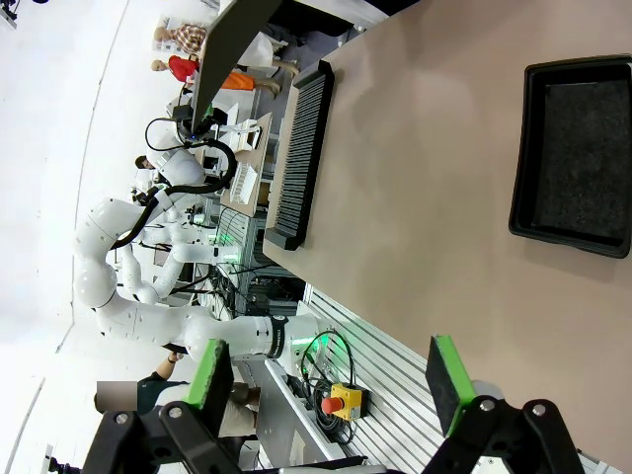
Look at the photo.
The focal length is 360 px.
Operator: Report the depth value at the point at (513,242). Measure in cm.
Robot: 35.4 centimetres.
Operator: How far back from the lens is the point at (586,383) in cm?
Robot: 24.5 centimetres.
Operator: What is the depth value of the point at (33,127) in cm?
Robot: 359.7 centimetres.
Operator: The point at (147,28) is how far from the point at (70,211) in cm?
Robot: 285.7 centimetres.
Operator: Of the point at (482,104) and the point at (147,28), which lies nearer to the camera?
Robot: The point at (482,104).
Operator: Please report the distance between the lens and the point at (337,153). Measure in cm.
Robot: 76.4 centimetres.
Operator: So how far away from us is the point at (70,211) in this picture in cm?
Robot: 419.5 centimetres.
